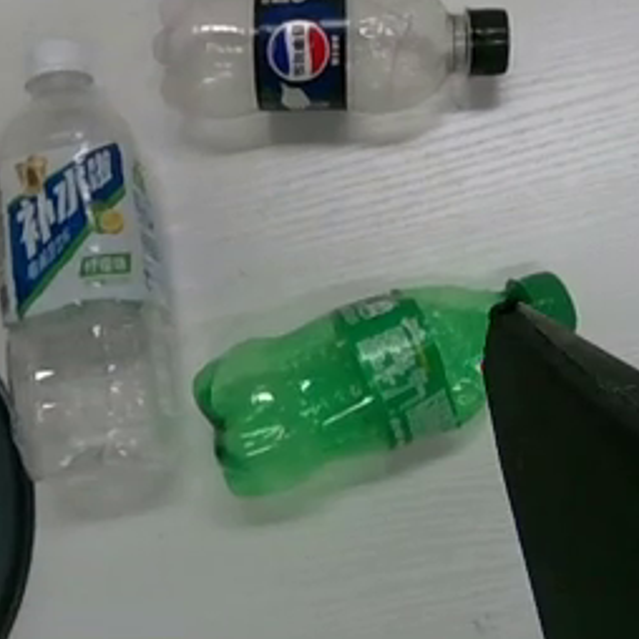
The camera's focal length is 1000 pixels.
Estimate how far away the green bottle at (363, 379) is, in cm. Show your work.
Real span ≈ 15.6 cm
Edge pixels: (214, 434), (573, 303)
Span in pixels = √((573 − 214)² + (434 − 303)²) = 382 px
Depth = focal length × real span ÷ span in pixels = 1000 × 15.6 ÷ 382 = 40.8 cm
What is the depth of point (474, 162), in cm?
45.6
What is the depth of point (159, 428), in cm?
41.9
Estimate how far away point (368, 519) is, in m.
0.426
